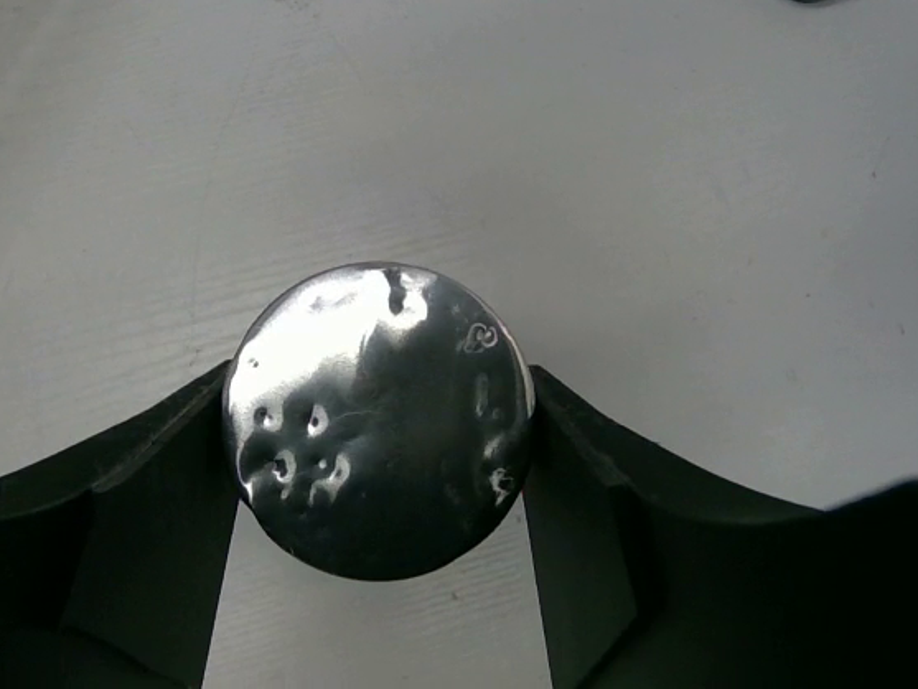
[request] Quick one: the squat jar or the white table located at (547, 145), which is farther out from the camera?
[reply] The white table
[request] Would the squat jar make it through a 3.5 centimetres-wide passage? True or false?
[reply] False
